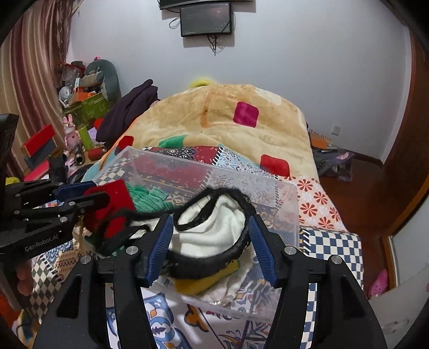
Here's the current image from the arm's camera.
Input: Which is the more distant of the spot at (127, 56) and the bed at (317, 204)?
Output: spot at (127, 56)
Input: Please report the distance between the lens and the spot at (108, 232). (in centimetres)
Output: 13.4
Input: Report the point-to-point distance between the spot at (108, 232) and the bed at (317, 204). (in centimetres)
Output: 38.7
